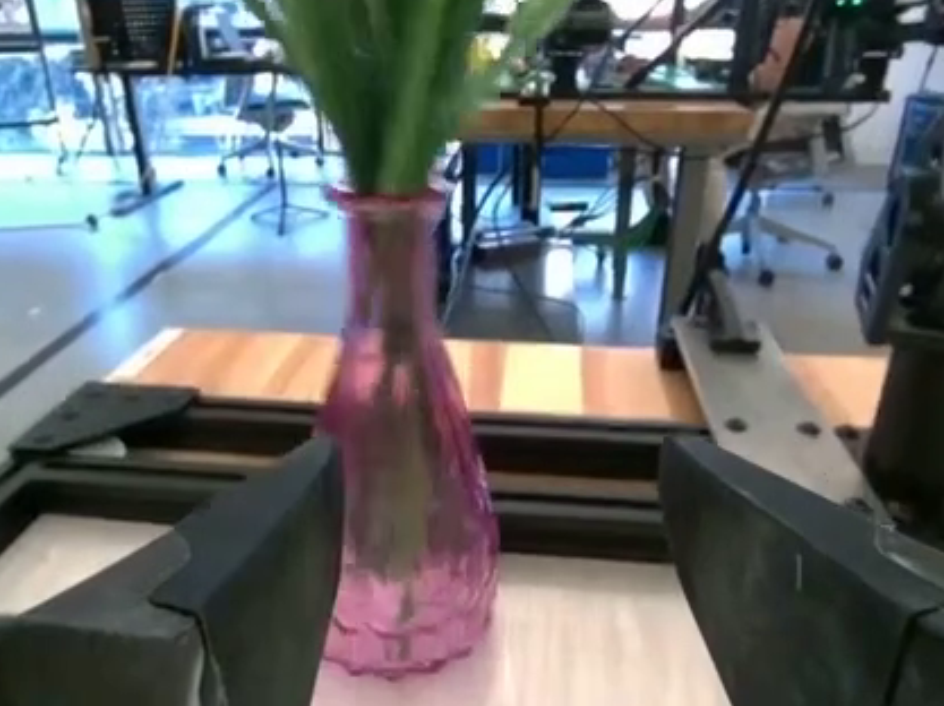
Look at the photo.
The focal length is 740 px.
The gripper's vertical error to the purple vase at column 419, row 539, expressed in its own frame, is 5.9 centimetres down.
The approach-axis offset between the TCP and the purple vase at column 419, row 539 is 6.7 centimetres.
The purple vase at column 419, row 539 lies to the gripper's left.
